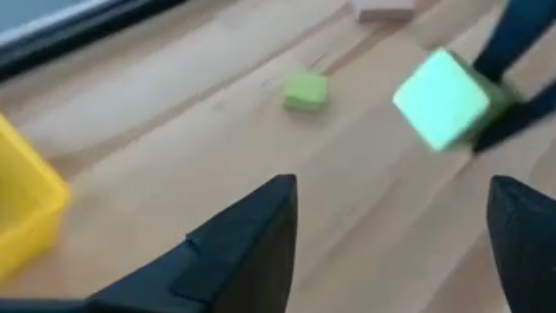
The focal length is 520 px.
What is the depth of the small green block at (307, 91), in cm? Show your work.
Real size ≈ 3.3 cm
Edges: (285, 91), (326, 91)
Size in pixels = 326 - 285 = 41 px
Distance = focal length · real size / size in pixels = 520 · 3.3 / 41 = 41.9 cm
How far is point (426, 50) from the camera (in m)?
0.507
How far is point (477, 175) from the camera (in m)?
0.428
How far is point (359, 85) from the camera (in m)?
0.457
